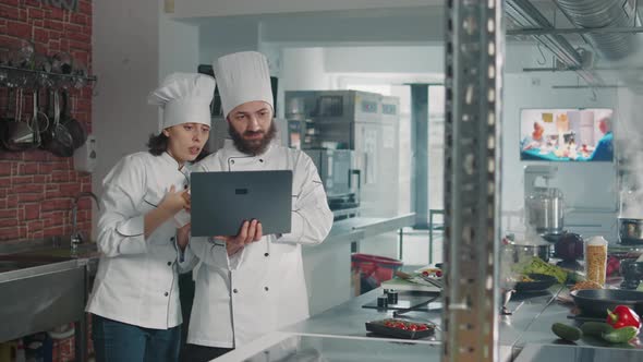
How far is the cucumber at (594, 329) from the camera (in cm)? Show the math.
Edges: (580, 326), (612, 330)
Physical size ≈ 8.2 cm
Size in the image = √((612 − 580)² + (330 − 326)²) = 32 px
Focal length ≈ 880 px
Distance from the camera = focal length × physical size / size in the image = 880 × 8.2 / 32 = 225.5 cm
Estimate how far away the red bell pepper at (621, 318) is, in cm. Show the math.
Edges: (606, 318), (640, 318)
Physical size ≈ 8.9 cm
Size in the image = 640 − 606 = 34 px
Distance from the camera = focal length × physical size / size in the image = 880 × 8.9 / 34 = 230.4 cm
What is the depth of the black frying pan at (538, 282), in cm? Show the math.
Edges: (516, 283), (557, 283)
Physical size ≈ 14.5 cm
Size in the image = 557 − 516 = 41 px
Distance from the camera = focal length × physical size / size in the image = 880 × 14.5 / 41 = 311.2 cm
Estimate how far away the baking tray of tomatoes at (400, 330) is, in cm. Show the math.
Edges: (365, 326), (434, 331)
Physical size ≈ 18.2 cm
Size in the image = √((434 − 365)² + (331 − 326)²) = 69 px
Distance from the camera = focal length × physical size / size in the image = 880 × 18.2 / 69 = 232.1 cm
